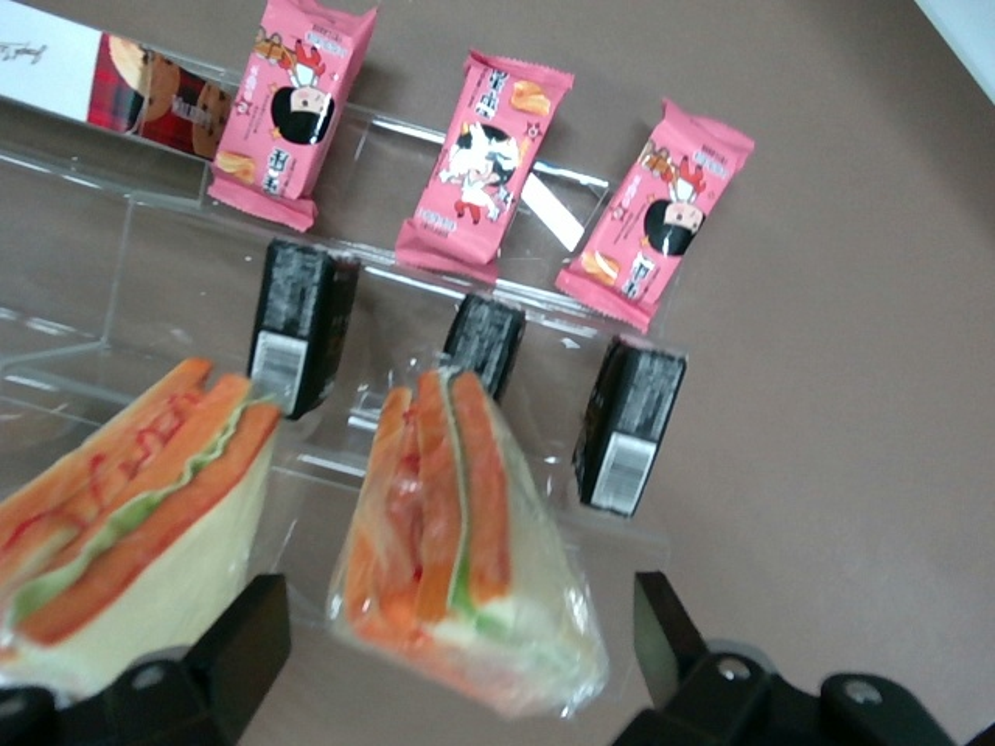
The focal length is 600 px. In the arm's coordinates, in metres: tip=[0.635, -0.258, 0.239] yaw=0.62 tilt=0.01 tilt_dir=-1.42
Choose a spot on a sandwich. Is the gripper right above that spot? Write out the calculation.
Sandwich: pixel (460, 546)
Where the gripper would land: (466, 579)
Offset right in the image ≈ -0.001 m
Offset up in the image ≈ 0.009 m
Image right, in the arm's axes = (cos(yaw), sin(yaw)) = (cos(0.62), sin(0.62)) = (0.814, 0.581)
Image up, in the arm's axes = (-sin(yaw), cos(yaw)) = (-0.581, 0.814)
Move = offset right × image right + offset up × image up = -0.001 × (0.814, 0.581) + 0.009 × (-0.581, 0.814) = (-0.006, 0.007) m
Goal = tip + move = (0.635, -0.258) + (-0.006, 0.007) = (0.629, -0.251) m
Length of the move = √((-0.006)² + 0.007²) = 0.009 m
Lined up (within 0.02 m)? 0.009 < 0.02, so yes
